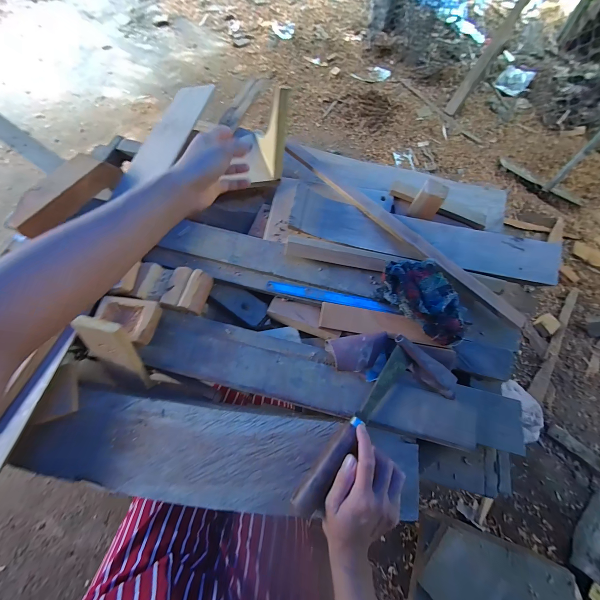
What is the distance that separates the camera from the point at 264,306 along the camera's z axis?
1.536ft

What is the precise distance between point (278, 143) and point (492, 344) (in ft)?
1.68

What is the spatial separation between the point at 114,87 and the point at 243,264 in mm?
1986

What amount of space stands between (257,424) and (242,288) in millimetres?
232

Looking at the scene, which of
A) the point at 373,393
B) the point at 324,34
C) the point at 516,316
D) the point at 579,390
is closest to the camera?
the point at 373,393

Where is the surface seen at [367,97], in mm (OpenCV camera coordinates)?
(453, -1363, 1718)

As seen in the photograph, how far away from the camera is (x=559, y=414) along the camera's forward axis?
3.459 feet

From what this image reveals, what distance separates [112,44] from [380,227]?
258.6 cm

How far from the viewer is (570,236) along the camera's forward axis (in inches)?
51.91

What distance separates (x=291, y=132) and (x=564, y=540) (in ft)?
7.41

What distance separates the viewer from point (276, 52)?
184.3 cm

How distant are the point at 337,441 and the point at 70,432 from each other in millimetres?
374

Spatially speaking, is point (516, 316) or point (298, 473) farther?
point (516, 316)

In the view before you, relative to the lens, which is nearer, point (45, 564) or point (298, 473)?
point (298, 473)

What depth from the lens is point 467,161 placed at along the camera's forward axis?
1.52 metres

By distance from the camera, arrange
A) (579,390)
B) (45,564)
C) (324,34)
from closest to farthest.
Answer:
(45,564)
(579,390)
(324,34)

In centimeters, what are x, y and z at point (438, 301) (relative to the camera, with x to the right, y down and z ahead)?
(21.0, 0.2, 38.7)

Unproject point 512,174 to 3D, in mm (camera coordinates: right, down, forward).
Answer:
(1227, -728, 1474)

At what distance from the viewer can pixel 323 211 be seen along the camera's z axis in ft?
1.60

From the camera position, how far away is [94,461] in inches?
13.69

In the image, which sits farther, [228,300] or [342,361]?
[228,300]

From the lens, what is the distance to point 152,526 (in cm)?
37.4

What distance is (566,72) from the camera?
174.2cm
